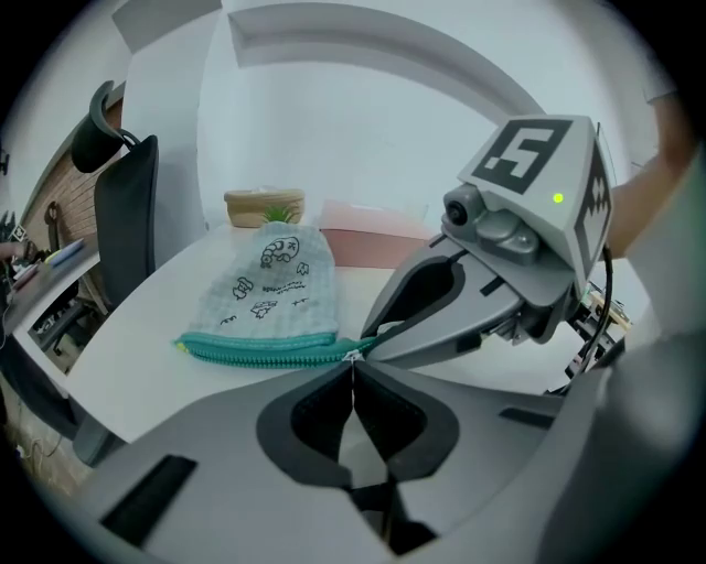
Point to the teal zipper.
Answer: <265, 353>
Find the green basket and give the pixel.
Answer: Not visible.
